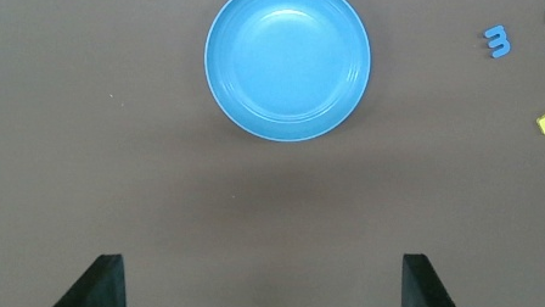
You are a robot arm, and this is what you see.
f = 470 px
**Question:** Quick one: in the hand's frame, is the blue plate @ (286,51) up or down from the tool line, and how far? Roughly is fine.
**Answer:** up: 7cm

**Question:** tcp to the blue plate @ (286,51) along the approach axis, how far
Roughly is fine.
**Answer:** roughly 42cm

